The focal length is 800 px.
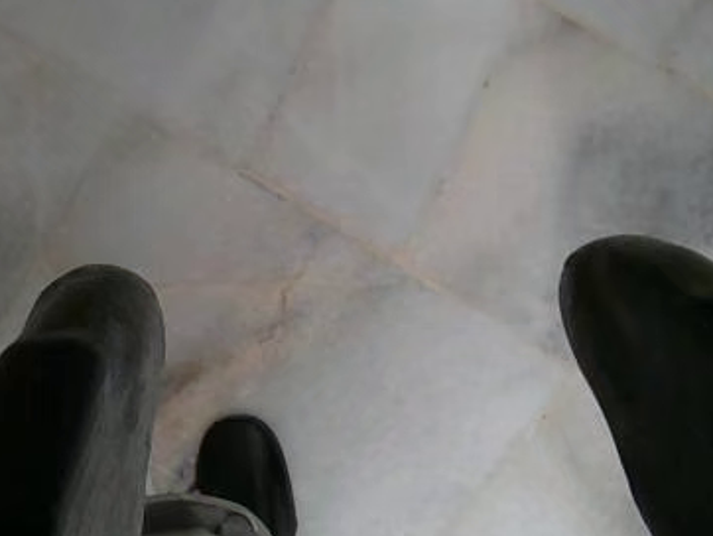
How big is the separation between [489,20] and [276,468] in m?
0.409

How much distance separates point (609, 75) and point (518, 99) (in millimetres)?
80

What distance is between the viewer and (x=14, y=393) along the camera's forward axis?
0.209 ft

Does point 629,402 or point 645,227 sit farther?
point 645,227

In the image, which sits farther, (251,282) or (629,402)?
(251,282)

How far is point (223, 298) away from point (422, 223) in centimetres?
17.4

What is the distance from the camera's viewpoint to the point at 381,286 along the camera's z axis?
653 mm

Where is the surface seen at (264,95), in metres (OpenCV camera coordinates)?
(-0.077, -0.145, 0.657)

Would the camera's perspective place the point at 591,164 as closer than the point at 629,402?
No

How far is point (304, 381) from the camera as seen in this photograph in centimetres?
64.2

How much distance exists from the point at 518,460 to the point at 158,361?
0.598 m

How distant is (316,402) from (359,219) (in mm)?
153

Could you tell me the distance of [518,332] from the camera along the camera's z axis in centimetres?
66.1

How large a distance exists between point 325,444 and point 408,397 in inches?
3.01

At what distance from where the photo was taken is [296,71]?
2.170 feet

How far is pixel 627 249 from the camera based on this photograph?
95mm

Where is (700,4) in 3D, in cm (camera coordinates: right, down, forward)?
(29.0, -22.4, 70.0)

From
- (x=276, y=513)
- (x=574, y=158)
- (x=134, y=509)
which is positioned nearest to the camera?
(x=134, y=509)

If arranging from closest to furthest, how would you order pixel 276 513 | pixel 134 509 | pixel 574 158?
pixel 134 509 → pixel 276 513 → pixel 574 158

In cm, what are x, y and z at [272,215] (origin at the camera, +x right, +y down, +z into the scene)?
(-7.0, -4.4, 65.0)

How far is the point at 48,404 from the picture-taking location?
63 mm

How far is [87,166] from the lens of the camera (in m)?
0.639

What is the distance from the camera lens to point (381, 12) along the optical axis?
67.2 centimetres
